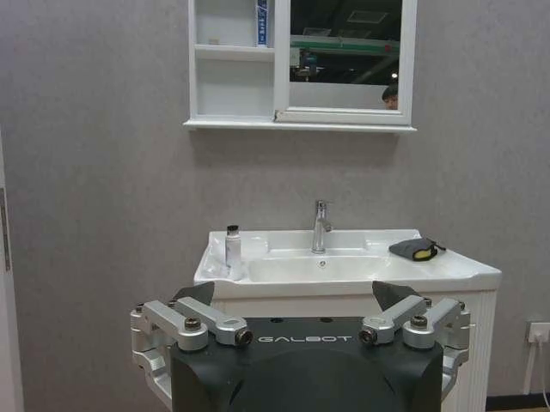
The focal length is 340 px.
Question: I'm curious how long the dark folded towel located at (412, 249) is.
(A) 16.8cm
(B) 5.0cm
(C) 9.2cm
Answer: (A) 16.8cm

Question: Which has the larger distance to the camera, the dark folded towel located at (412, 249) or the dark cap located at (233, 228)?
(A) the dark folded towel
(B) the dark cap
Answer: (A) the dark folded towel

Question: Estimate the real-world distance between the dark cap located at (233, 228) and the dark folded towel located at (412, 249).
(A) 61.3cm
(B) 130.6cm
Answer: (A) 61.3cm

